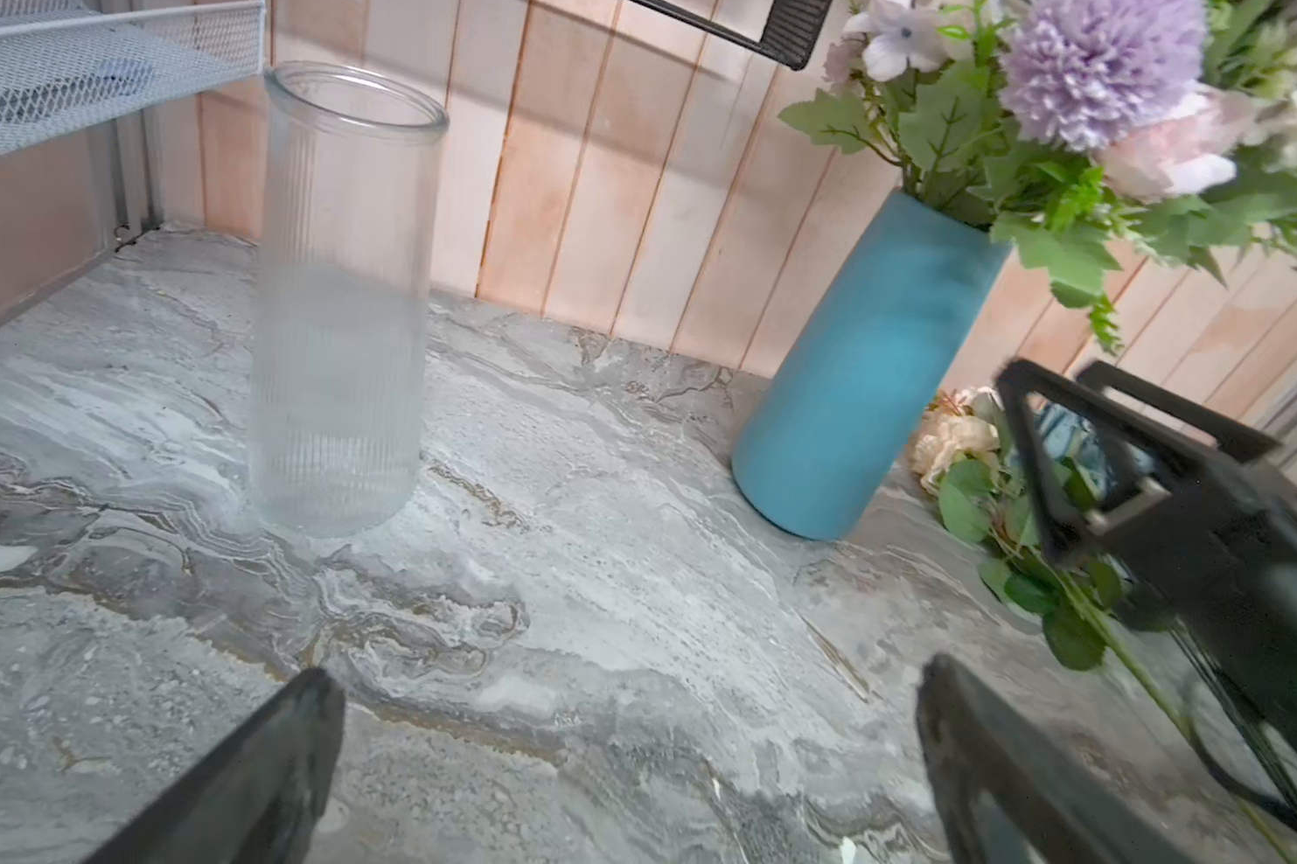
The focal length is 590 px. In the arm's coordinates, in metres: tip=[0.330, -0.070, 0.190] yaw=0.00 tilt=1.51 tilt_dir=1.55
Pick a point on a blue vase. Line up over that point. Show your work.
Blue vase: at (854, 385)
Where the gripper would land: below the image
Error right in the image ≈ 0.167 m
Error up in the image ≈ 0.241 m
Image right, in the arm's axes = (cos(yaw), sin(yaw)) = (cos(0.00), sin(0.00)) = (1.000, 0.000)
Image up, in the arm's axes = (-sin(yaw), cos(yaw)) = (0.000, 1.000)
Move = error right × image right + error up × image up = 0.167 × (1.000, 0.000) + 0.241 × (0.000, 1.000) = (0.167, 0.241) m
Goal = tip + move = (0.330, -0.070) + (0.167, 0.241) = (0.497, 0.171) m
Length of the move = √(0.167² + 0.241²) = 0.293 m
Lined up before the move (within 0.02 m)? 0.293 ≥ 0.02, so no
